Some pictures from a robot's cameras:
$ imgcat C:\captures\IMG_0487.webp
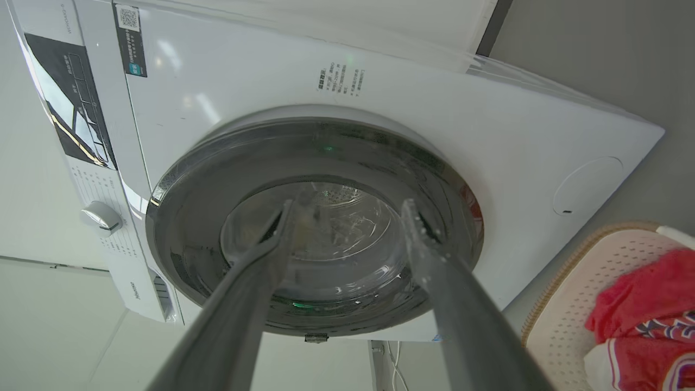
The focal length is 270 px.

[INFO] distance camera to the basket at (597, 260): 35.6 cm
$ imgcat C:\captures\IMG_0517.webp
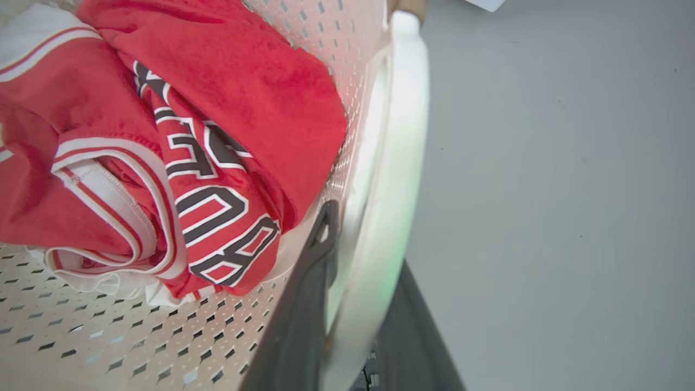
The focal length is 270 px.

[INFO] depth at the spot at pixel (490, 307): 38.1 cm
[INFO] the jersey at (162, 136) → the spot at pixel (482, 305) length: 42.8 cm
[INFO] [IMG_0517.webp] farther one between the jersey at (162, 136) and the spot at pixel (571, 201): The spot at pixel (571, 201)
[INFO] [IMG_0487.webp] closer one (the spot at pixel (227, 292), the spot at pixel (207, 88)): The spot at pixel (227, 292)
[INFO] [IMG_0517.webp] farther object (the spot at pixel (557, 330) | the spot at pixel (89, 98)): The spot at pixel (557, 330)
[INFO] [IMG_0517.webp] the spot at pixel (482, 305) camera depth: 38.2 cm
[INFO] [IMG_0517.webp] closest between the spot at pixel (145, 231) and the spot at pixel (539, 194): The spot at pixel (145, 231)
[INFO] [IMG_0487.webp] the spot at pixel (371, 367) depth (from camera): 130.3 cm
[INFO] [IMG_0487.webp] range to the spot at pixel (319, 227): 49.9 cm
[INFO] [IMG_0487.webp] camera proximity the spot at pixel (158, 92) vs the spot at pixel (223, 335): The spot at pixel (223, 335)
